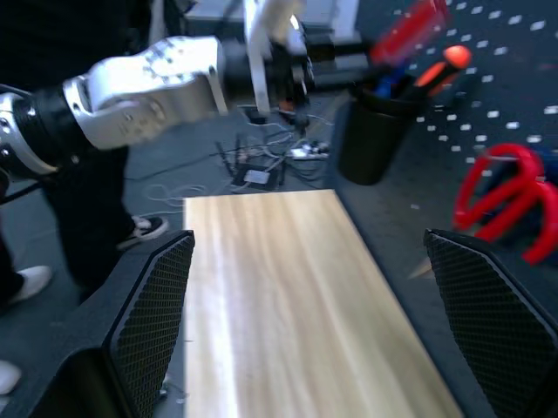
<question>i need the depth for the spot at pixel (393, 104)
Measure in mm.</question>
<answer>315</answer>
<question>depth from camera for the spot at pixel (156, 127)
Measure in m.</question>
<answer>0.279</answer>
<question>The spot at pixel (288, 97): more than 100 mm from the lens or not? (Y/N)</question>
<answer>Y</answer>
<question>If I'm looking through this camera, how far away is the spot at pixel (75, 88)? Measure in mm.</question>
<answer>263</answer>
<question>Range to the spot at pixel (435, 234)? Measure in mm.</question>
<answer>103</answer>
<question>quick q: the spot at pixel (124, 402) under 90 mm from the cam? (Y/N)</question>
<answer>Y</answer>
